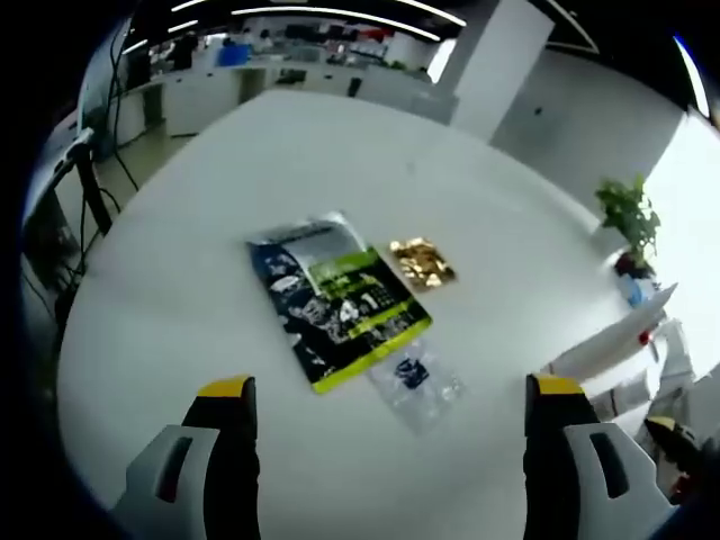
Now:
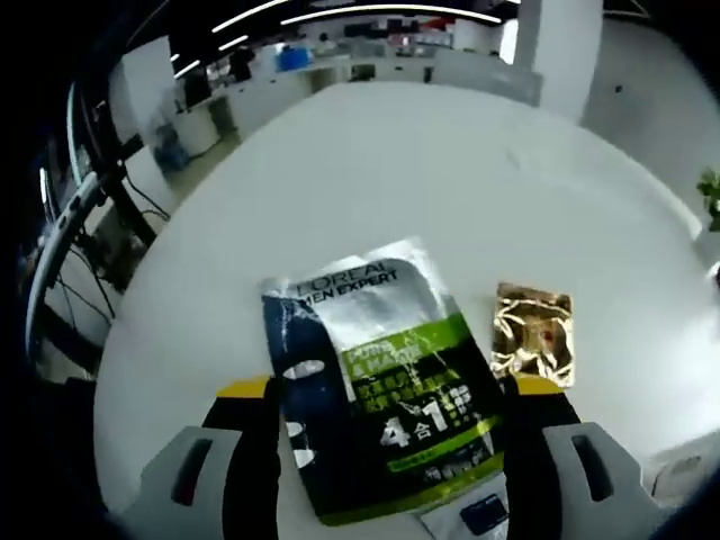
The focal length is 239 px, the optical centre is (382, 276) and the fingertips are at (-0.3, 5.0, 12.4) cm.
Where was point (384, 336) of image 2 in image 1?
[331, 260]
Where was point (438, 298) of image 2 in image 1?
[360, 242]
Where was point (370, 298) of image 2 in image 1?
[319, 242]
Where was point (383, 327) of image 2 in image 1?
[330, 256]
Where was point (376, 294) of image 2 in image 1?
[322, 239]
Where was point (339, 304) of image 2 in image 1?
[299, 245]
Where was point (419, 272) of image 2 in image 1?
[346, 229]
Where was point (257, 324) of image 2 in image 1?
[243, 259]
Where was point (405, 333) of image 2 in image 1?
[343, 258]
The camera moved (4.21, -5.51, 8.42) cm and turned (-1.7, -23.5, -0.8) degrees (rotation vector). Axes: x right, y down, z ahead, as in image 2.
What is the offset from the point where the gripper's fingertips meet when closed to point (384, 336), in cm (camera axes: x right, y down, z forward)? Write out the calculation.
Match in image 1: (331, 260)
Lens distortion: small
With the camera's turn undone = (331, 260) rotated by (1.7, 23.5, 0.8) degrees = (431, 253)
Disparity in y = 253 - 336 = -83 px
Pixels from centre = 253 - 276 = -23 px
Depth = (focal length * move down - pixels from centre * move ahead) / disparity = (239 * (-5.51) - (-23) * 8.42) / (-83) = (-1316.89 - (-193.66)) / (-83) = -1123.23 / (-83) = 13.5 cm
Right of the camera = (x - centre x) * depth / focal length = (384 - 382) * 13.5 / 239 = 0.1 cm
Down from the camera = (y - centre y) * depth / focal length = (336 - 276) * 13.5 / 239 = 3.4 cm
From the fingertips = (right, down, depth) - fingertips = (0.1, 3.4, 13.5) - (-0.3, 5.0, 12.4) = (0.4, -1.6, 1.1) cm
If I closed now, would that point be between the fingertips? maybe
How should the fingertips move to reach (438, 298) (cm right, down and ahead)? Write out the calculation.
Match in image 1: (360, 242)
Lens distortion: small
With the camera's turn undone = (360, 242) rotated by (1.7, 23.5, 0.8) degrees = (461, 233)
Disparity in y = 233 - 298 = -65 px
Pixels from centre = 233 - 276 = -43 px
Depth = (focal length * move down - pixels from centre * move ahead) / disparity = (239 * (-5.51) - (-43) * 8.42) / (-65) = (-1316.89 - (-362.06)) / (-65) = -954.83 / (-65) = 14.7 cm
Right of the camera = (x - centre x) * depth / focal length = (438 - 382) * 14.7 / 239 = 3.4 cm
Down from the camera = (y - centre y) * depth / focal length = (298 - 276) * 14.7 / 239 = 1.4 cm
From the fingertips = (right, down, depth) - fingertips = (3.4, 1.4, 14.7) - (-0.3, 5.0, 12.4) = (3.7, -3.6, 2.3) cm
If I closed now, would that point be between the fingertips? no
